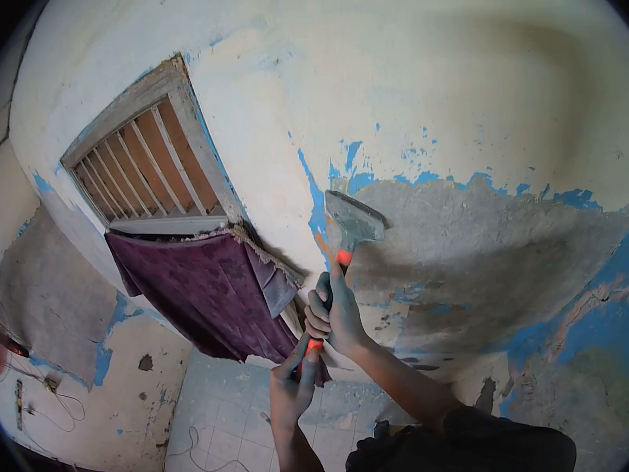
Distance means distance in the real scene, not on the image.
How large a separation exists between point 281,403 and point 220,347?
1038 millimetres

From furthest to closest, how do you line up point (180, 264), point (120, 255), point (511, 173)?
1. point (120, 255)
2. point (180, 264)
3. point (511, 173)

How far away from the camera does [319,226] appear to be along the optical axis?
1.268ft

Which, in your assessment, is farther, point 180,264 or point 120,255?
point 120,255

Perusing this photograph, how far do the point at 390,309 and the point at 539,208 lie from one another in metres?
0.43

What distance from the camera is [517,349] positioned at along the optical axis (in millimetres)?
672

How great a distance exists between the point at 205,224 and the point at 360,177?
1.108 ft

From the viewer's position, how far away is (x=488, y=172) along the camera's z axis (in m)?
0.25

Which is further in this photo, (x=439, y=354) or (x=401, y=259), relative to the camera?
(x=439, y=354)

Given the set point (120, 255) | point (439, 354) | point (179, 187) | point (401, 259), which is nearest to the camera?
point (401, 259)

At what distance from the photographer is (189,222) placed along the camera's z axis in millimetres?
488

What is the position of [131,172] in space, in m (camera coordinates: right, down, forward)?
(-0.436, -0.153, 0.438)

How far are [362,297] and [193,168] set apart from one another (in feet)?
1.51

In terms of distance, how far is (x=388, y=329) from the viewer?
0.68 m

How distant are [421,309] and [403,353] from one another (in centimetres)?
42.2

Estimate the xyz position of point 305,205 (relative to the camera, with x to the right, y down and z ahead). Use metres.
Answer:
(-0.014, -0.046, 0.362)

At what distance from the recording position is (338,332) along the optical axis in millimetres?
312

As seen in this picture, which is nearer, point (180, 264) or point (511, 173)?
point (511, 173)

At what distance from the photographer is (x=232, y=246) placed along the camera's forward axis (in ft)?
1.52

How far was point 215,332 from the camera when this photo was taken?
1103 mm

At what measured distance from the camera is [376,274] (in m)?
0.47

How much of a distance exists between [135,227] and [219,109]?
0.52 metres

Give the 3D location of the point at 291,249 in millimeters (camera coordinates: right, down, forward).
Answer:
(-44, 26, 462)
